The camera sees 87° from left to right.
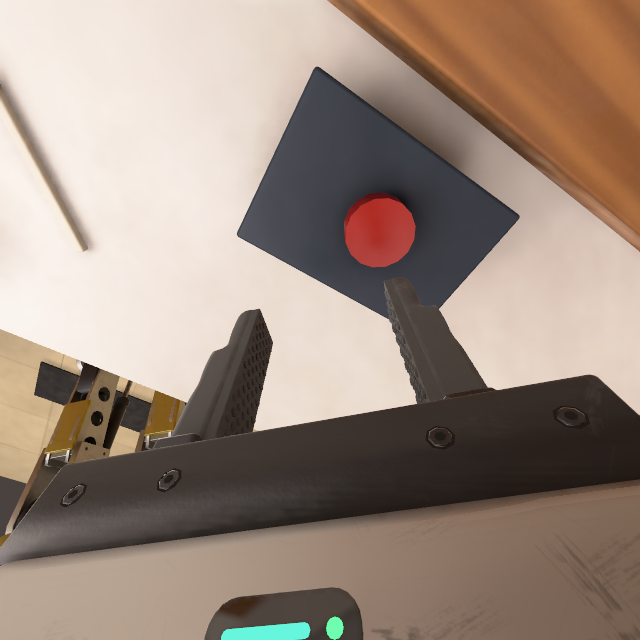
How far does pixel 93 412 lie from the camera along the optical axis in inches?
31.38

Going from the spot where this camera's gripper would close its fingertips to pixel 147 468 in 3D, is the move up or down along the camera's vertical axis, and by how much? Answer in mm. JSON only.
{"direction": "down", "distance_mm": 33}

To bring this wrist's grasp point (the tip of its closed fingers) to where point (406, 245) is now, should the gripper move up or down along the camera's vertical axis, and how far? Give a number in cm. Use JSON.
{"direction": "up", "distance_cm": 3.6}

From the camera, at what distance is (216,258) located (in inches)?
11.15

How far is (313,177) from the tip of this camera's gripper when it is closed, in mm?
73

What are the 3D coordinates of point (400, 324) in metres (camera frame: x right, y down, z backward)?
(0.027, 0.002, -0.112)

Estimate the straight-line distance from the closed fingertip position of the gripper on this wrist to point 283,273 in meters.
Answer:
0.146

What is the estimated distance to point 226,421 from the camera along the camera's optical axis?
0.097 m

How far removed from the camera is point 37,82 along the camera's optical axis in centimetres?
22.1

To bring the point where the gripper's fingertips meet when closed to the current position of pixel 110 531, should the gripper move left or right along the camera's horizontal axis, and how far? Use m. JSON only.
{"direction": "left", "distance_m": 0.038}

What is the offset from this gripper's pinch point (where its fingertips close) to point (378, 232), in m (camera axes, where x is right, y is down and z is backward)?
(0.027, -0.042, -0.018)

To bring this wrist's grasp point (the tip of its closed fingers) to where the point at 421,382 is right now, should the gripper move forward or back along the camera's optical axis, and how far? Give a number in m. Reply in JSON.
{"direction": "back", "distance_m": 0.064}

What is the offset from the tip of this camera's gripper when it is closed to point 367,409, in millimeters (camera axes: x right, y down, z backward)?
(51, 103, -220)

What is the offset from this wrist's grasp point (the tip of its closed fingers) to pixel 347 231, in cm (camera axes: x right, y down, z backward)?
(1.2, -4.2, -1.8)

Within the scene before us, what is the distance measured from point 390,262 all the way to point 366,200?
3.5 cm

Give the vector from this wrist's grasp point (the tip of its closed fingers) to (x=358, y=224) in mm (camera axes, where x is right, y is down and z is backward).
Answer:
(17, -45, -16)

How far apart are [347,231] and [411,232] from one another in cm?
3.3

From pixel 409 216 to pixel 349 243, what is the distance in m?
0.032

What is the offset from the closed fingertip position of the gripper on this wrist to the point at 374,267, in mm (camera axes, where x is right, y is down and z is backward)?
(30, -28, -43)

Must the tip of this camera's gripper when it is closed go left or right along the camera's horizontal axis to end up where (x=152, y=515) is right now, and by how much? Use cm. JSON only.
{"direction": "left", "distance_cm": 3.1}
